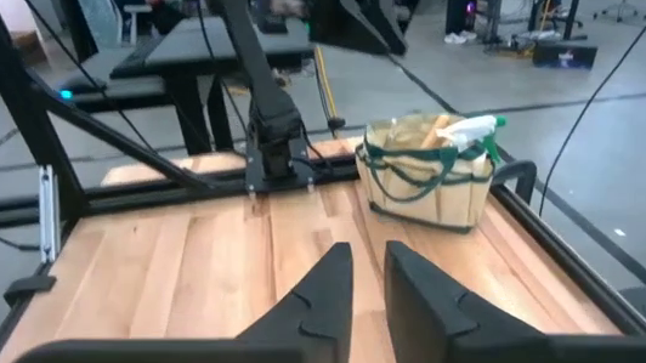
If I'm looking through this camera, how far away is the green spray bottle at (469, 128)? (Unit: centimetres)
Around 55.0 centimetres.
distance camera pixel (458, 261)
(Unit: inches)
21.6 inches from the camera.
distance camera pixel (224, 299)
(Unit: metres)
Depth: 0.519 metres.
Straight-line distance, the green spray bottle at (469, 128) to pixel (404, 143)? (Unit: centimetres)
About 11.8 centimetres.
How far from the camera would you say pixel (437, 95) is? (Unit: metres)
It's about 3.494 metres away.
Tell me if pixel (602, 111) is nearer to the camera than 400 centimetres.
yes
